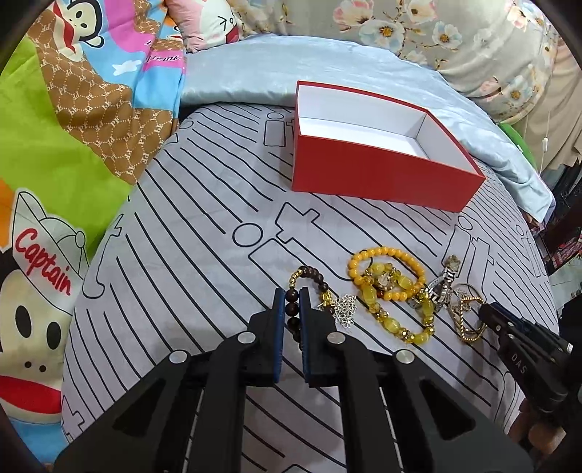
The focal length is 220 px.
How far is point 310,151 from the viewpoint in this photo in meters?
0.184

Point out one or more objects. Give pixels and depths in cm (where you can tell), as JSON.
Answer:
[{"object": "empty red box", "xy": [378, 171], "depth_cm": 19.5}, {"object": "dark brown bead bracelet", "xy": [291, 309]}, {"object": "cartoon monkey sheet", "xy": [55, 146]}, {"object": "grey striped cloth", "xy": [189, 255], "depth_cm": 17.3}]

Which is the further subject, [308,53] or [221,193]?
[308,53]

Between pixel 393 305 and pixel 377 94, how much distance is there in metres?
0.307

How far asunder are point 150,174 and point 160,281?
0.142 metres

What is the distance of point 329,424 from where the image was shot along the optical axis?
11.1 cm

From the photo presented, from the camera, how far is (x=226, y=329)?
14.5cm

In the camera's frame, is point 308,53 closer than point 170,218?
No

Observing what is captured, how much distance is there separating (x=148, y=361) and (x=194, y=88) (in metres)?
0.407

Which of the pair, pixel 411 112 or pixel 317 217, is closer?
pixel 317 217

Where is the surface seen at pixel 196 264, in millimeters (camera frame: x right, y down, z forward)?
(-77, 23, 169)

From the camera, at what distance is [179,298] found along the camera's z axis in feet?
0.497

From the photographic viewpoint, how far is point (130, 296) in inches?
5.68

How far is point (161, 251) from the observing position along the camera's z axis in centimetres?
17.1

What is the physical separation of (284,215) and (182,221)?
0.096 m

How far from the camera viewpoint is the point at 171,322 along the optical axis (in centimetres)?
14.0

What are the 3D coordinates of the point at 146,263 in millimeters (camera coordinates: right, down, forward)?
(-124, 23, 162)

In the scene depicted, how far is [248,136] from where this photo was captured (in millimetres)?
279
